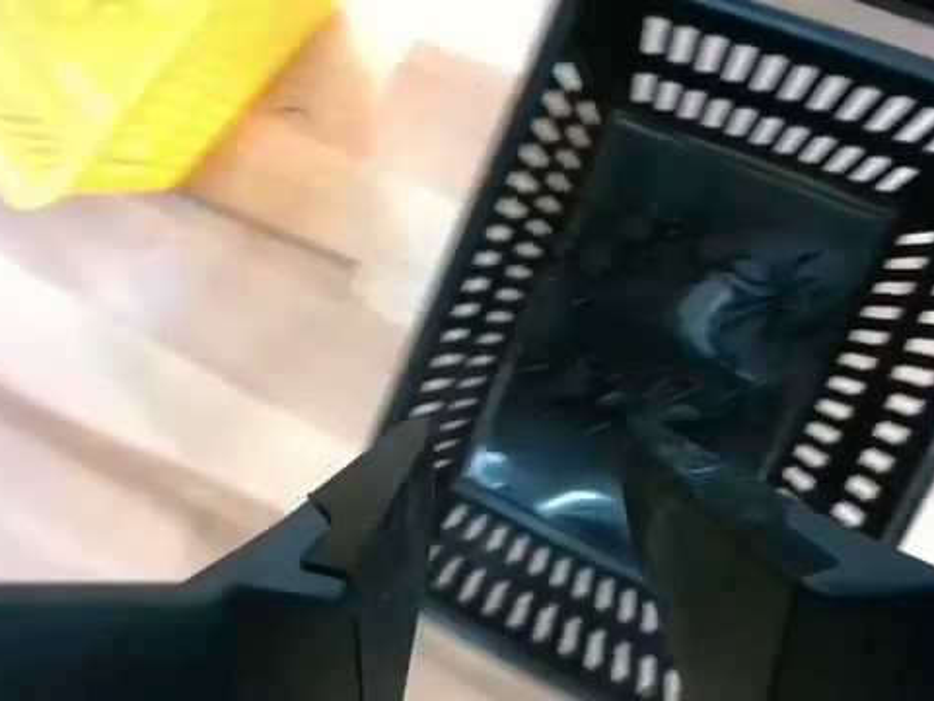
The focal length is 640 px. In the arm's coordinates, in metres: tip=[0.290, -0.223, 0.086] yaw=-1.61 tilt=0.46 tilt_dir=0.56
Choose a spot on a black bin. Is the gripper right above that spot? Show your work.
Black bin: at (773, 207)
Spot straight below the gripper: (595, 417)
Offset right in the image ≈ 0.051 m
Offset up in the image ≈ 0.061 m
Image right, in the arm's axes = (cos(yaw), sin(yaw)) = (cos(-1.61), sin(-1.61)) = (-0.039, -0.999)
Image up, in the arm's axes = (-sin(yaw), cos(yaw)) = (0.999, -0.039)
Move = offset right × image right + offset up × image up = 0.051 × (-0.039, -0.999) + 0.061 × (0.999, -0.039) = (0.059, -0.053) m
New position = tip + move = (0.290, -0.223) + (0.059, -0.053) = (0.349, -0.276) m
Distance to move = √(0.059² + (-0.053)²) = 0.079 m
Lined up (within 0.02 m)? 0.079 ≥ 0.02, so no
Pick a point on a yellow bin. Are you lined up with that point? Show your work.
Yellow bin: at (86, 90)
Spot straight below the gripper: (595, 417)
Offset right in the image ≈ -0.179 m
Offset up in the image ≈ 0.114 m
Image right, in the arm's axes = (cos(yaw), sin(yaw)) = (cos(-1.61), sin(-1.61)) = (-0.039, -0.999)
Image up, in the arm's axes = (-sin(yaw), cos(yaw)) = (0.999, -0.039)
Move = offset right × image right + offset up × image up = -0.179 × (-0.039, -0.999) + 0.114 × (0.999, -0.039) = (0.121, 0.174) m
New position = tip + move = (0.290, -0.223) + (0.121, 0.174) = (0.411, -0.049) m
Distance to move = √(0.121² + 0.174²) = 0.212 m
Lined up (within 0.02 m)? 0.212 ≥ 0.02, so no
